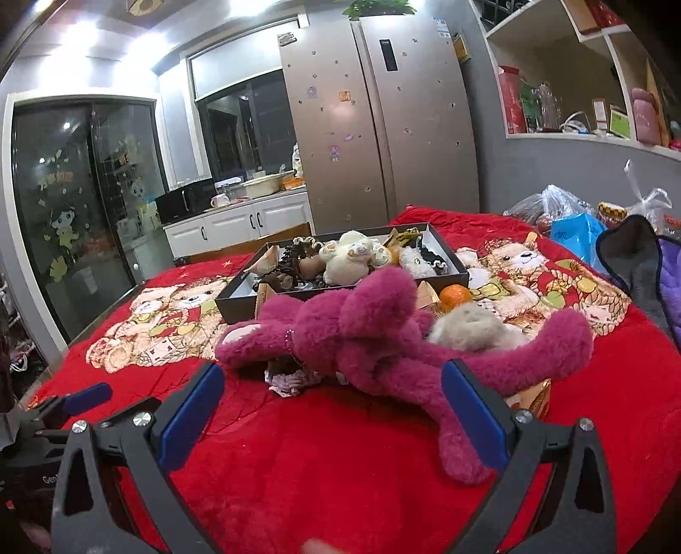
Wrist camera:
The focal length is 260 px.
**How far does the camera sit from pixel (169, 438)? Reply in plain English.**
Pixel (169, 438) sits 59 mm from the camera.

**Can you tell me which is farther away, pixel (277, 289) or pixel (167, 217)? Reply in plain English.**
As for pixel (277, 289) and pixel (167, 217), the farther away is pixel (167, 217).

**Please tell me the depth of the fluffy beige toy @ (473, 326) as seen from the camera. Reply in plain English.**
In this image, the depth of the fluffy beige toy @ (473, 326) is roughly 162 mm.

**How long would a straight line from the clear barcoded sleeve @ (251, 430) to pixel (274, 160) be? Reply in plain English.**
No clear barcoded sleeve in view, so I can't say.

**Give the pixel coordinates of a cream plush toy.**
(347, 258)

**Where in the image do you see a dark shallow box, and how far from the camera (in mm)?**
(238, 305), 315 mm

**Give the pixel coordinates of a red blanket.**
(324, 460)

